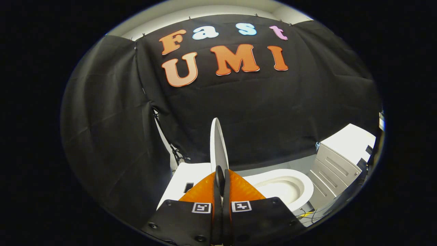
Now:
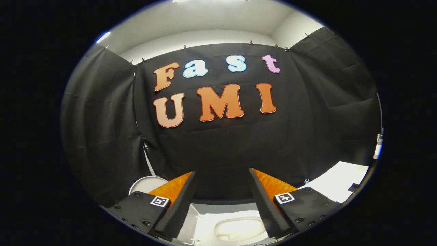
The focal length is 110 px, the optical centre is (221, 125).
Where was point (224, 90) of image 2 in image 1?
[238, 48]
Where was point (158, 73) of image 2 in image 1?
[164, 40]
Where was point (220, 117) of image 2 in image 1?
[237, 70]
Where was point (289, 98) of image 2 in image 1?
[298, 61]
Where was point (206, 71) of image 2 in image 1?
[217, 33]
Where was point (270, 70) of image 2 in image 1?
[278, 37]
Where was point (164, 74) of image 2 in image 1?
[171, 40]
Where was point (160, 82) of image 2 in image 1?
[168, 46]
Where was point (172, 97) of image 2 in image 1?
[183, 57]
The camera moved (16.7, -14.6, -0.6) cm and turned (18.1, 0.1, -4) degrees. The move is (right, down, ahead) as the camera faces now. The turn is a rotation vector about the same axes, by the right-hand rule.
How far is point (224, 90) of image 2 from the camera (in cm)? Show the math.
Match in image 1: (238, 48)
Lens distortion: too large to triangulate
Depth ~ 94.8 cm
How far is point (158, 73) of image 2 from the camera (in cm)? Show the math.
Match in image 1: (164, 40)
Lens distortion: too large to triangulate
Depth ~ 91.7 cm
